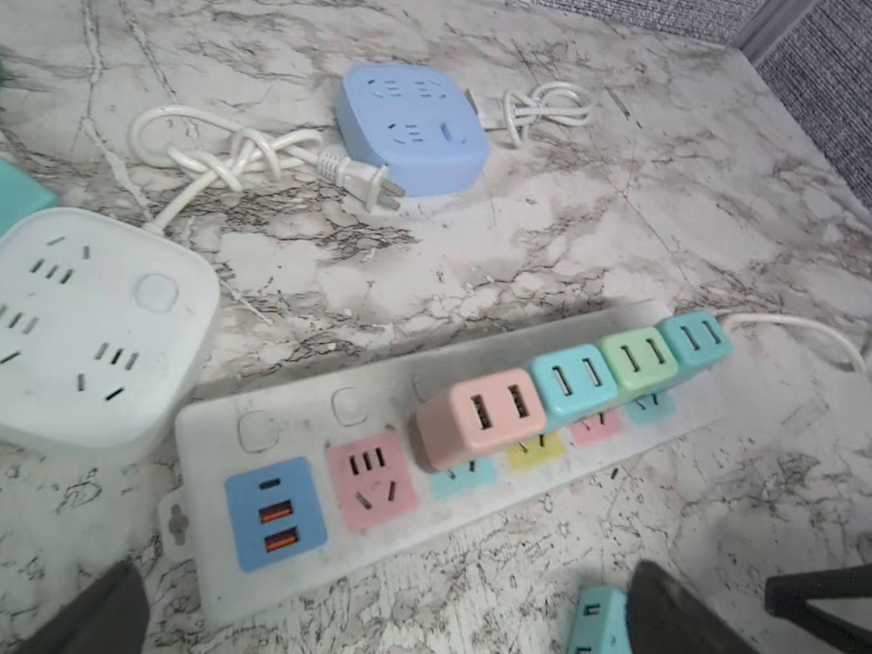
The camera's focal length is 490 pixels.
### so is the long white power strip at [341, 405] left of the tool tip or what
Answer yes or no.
yes

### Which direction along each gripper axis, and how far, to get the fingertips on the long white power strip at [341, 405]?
left: 1.5 cm, down: 4.6 cm and forward: 11.2 cm

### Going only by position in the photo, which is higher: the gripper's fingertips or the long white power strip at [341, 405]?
the long white power strip at [341, 405]

